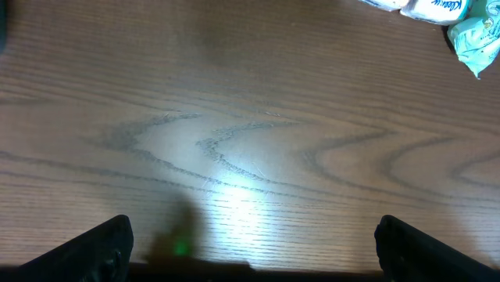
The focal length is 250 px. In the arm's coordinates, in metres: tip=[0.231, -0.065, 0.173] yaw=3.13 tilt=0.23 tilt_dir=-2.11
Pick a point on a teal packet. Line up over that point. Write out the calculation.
Teal packet: pixel (474, 34)
Where the gripper would land: (230, 130)
Error right in the picture ≈ 0.237 m
Error up in the picture ≈ 0.097 m
Picture right, in the arm's axes = (cos(yaw), sin(yaw)) = (cos(3.13), sin(3.13)) = (-1.000, 0.012)
Picture up, in the arm's axes = (-sin(yaw), cos(yaw)) = (-0.012, -1.000)
Move = error right · picture right + error up · picture up = 0.237 · (-1.000, 0.012) + 0.097 · (-0.012, -1.000) = (-0.238, -0.094) m
Goal = tip + move = (0.231, -0.065) + (-0.238, -0.094) = (-0.007, -0.159) m
Length of the move = √((-0.238)² + (-0.094)²) = 0.256 m
Lined up to begin with (within 0.02 m)? 0.256 ≥ 0.02, so no
